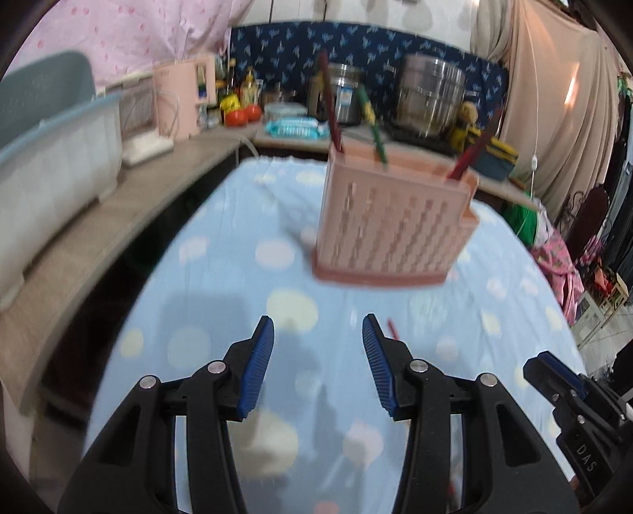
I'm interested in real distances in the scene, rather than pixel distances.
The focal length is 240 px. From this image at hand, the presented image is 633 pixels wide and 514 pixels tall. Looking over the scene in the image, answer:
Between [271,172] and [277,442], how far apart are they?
0.47 metres

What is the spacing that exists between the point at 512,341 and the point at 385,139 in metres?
0.78

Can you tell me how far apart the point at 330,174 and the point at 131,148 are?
1.681ft

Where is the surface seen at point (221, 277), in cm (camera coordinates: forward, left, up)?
(26.3, 10.9, -2.4)

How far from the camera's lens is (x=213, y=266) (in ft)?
0.90

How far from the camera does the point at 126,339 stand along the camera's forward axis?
185 millimetres

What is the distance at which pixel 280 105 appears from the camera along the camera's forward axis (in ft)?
2.66

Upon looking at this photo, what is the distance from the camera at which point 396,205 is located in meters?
0.21

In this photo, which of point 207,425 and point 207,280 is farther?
point 207,280

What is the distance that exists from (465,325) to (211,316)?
0.29 metres

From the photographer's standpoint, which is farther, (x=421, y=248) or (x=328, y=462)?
(x=421, y=248)

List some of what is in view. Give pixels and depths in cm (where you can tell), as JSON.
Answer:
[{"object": "pink slotted utensil holder", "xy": [391, 233], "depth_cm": 23.4}, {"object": "pink kettle", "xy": [186, 99], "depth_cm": 48.8}, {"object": "grey-blue dish rack", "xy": [51, 158]}, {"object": "blue dotted tablecloth", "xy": [221, 301], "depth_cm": 24.1}]

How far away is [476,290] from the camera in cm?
29.7

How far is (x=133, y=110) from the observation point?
0.45 meters

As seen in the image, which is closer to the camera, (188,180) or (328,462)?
(328,462)

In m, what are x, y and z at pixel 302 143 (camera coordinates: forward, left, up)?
(0.641, 0.043, 0.322)

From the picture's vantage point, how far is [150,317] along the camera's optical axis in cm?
21.1

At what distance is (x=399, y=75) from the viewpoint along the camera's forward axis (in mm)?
691
